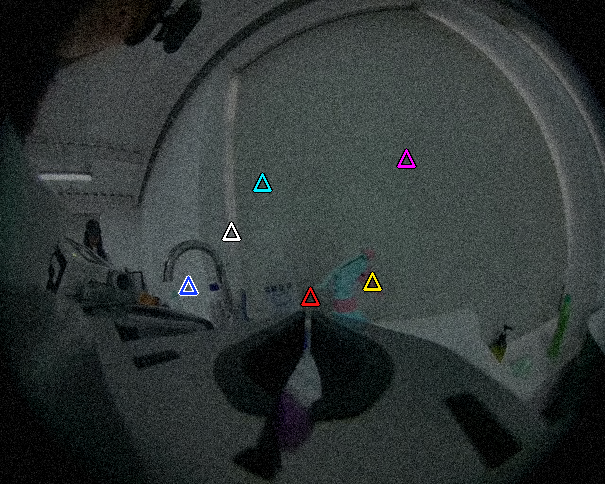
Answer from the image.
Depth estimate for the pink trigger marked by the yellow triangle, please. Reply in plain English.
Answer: Seen from the camera, the pink trigger marked by the yellow triangle lies at a depth of 18.7 centimetres.
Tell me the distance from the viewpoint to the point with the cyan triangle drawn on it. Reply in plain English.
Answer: The point with the cyan triangle drawn on it appears at a camera distance of 57.7 centimetres.
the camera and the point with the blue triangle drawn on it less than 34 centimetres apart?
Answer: No.
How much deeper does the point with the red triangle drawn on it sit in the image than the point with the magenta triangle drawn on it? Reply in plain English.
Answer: Measured from the camera, the point with the red triangle drawn on it sits behind the point with the magenta triangle drawn on it by 15.5 centimetres.
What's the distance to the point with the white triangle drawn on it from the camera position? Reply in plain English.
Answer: Along the camera's viewing axis, the point with the white triangle drawn on it is 65.2 centimetres out.
